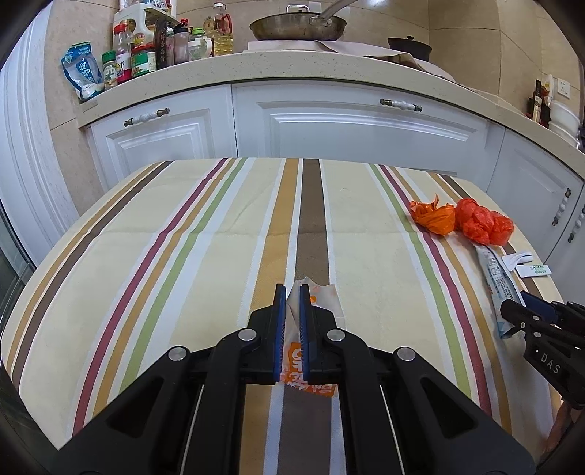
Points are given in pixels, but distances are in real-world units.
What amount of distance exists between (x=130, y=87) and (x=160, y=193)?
0.289 m

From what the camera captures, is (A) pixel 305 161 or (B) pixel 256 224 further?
(A) pixel 305 161

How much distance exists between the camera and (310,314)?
90mm

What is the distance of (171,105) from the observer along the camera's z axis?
0.374m

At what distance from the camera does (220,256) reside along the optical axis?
0.694 ft

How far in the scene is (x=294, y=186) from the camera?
321 millimetres

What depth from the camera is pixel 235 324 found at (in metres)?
0.156

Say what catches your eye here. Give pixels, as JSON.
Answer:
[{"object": "white-and-orange wrapper", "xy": [322, 298]}]

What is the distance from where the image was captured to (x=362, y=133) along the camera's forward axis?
486mm

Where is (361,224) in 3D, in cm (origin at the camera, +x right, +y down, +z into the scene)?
(7.7, -1.4, 25.0)

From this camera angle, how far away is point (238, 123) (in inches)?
17.57

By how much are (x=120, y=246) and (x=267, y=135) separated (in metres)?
0.384

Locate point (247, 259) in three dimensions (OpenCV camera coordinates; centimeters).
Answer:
(-4.3, 2.2, 20.9)

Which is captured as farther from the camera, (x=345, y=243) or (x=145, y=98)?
(x=145, y=98)

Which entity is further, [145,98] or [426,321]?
[145,98]

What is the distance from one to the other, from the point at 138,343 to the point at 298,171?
0.326 meters

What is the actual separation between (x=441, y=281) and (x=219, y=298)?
0.669ft

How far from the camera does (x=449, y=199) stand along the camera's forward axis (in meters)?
0.308
